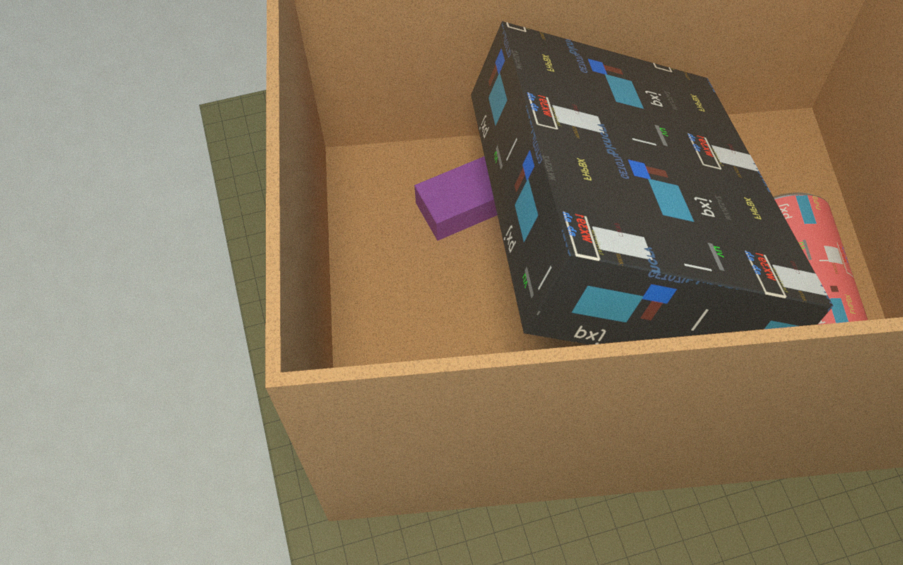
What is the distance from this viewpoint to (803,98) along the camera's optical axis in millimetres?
752

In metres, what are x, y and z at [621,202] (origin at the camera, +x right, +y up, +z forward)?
(0.091, 0.043, 0.516)

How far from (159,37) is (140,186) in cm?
35.4

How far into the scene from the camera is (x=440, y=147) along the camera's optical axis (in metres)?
0.749

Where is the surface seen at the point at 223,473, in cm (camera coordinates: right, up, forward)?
(-34.3, -28.8, 144.7)

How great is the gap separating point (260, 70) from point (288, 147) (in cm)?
137.6

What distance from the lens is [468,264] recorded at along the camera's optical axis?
0.698m

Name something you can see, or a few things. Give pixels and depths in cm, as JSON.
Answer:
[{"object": "block", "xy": [456, 199], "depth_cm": 69.5}]

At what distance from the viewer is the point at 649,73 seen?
64.8cm

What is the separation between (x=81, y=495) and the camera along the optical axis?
1433mm

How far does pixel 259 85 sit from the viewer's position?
1810 millimetres

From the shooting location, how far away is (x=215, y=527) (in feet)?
4.618

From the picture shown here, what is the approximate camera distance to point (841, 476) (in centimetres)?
62.1

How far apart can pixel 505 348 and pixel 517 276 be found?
14.9cm

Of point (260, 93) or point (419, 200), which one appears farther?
point (260, 93)

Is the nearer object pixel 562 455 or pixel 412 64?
pixel 562 455

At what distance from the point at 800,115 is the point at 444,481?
1.391ft

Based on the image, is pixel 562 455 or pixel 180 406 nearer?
pixel 562 455
